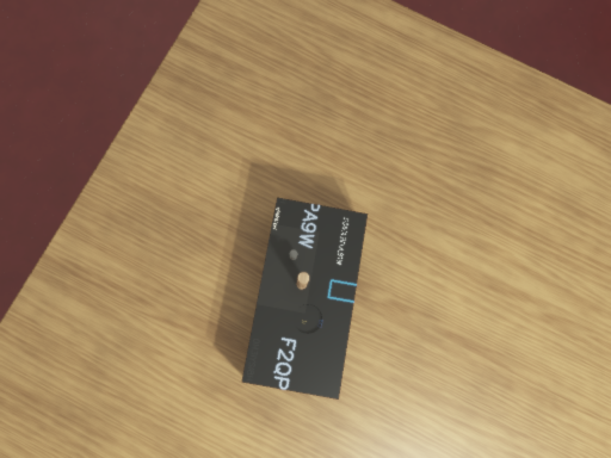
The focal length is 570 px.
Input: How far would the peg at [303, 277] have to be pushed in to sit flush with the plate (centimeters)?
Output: 5
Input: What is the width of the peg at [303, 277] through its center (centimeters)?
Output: 1
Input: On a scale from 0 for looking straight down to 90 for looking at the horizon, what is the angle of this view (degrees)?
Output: 12
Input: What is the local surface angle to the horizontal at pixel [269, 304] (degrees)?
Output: 0
